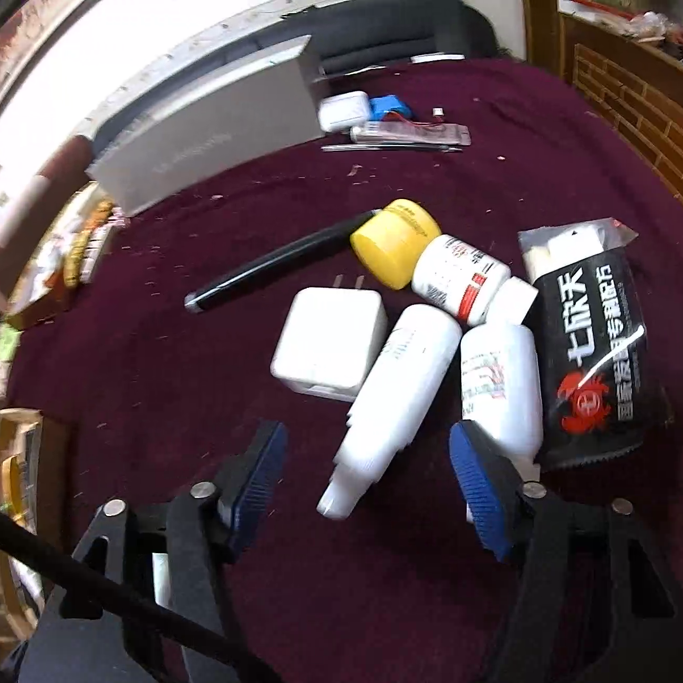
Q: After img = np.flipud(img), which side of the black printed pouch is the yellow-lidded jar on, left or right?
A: Left
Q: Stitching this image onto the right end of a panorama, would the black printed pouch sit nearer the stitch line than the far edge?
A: No
